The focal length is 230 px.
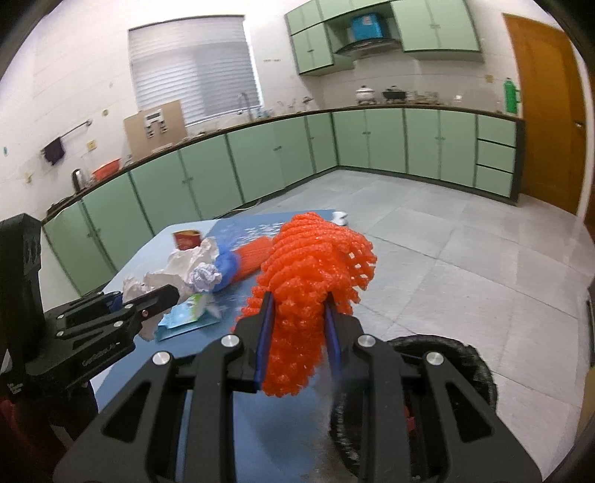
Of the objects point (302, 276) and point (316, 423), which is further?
point (316, 423)

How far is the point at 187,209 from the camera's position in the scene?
1720 millimetres

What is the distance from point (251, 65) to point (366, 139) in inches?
64.06

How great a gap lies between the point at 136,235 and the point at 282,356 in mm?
1835

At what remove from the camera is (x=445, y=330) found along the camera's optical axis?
0.701 m

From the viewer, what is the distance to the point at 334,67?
7.198ft

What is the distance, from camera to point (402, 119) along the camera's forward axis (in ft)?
5.892

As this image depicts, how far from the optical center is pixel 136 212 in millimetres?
1405

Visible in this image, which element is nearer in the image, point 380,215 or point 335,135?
point 380,215

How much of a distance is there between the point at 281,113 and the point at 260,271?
269.3 centimetres

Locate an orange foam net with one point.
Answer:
(312, 282)

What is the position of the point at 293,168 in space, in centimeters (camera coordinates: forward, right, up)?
(228.0, -5.0, 77.2)

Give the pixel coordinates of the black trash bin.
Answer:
(480, 368)

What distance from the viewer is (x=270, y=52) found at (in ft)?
6.911

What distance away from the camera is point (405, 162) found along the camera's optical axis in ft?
6.607

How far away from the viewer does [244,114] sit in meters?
2.043

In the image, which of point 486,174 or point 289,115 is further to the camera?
point 289,115

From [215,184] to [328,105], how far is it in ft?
7.097

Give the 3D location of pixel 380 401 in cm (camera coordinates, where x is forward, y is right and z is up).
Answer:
(4.8, 2.2, -4.3)
